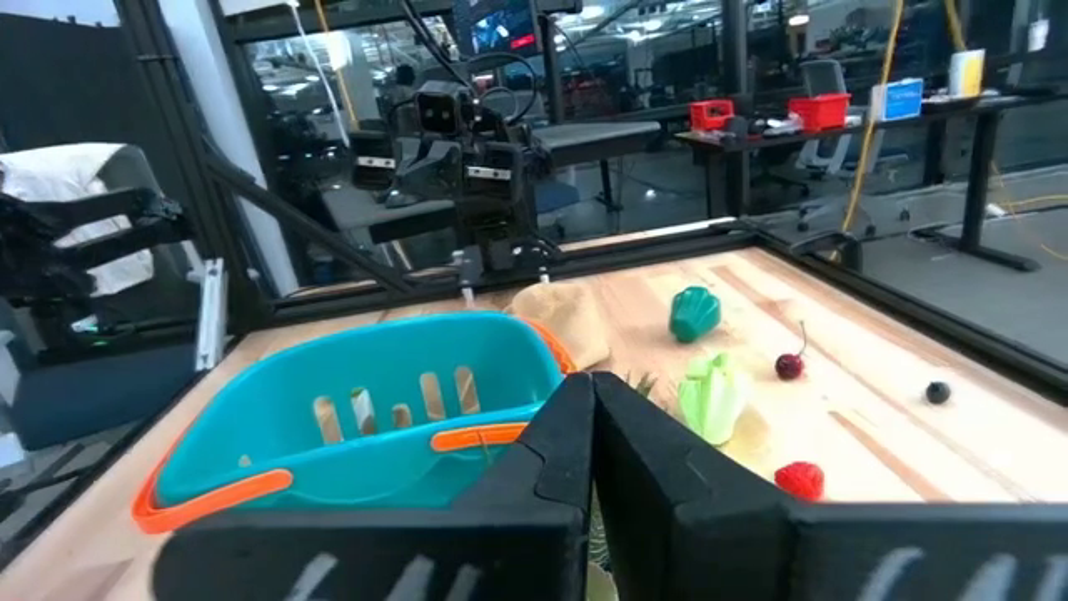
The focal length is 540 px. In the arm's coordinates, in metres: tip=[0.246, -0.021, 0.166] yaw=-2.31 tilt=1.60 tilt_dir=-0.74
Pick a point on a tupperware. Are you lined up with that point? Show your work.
Tupperware: pixel (361, 416)
Going straight down, the gripper lands: below the picture
Offset right in the picture ≈ -0.168 m
Offset up in the picture ≈ 0.258 m
Picture right, in the arm's axes = (cos(yaw), sin(yaw)) = (cos(-2.31), sin(-2.31)) = (-0.674, -0.739)
Picture up, in the arm's axes = (-sin(yaw), cos(yaw)) = (0.739, -0.674)
Move = offset right · picture right + offset up · picture up = -0.168 · (-0.674, -0.739) + 0.258 · (0.739, -0.674) = (0.304, -0.050) m
Target = tip + move = (0.246, -0.021) + (0.304, -0.050) = (0.550, -0.071) m
Distance to move = √(0.304² + (-0.050)²) = 0.308 m
Lined up (within 0.02 m)? 0.308 ≥ 0.02, so no
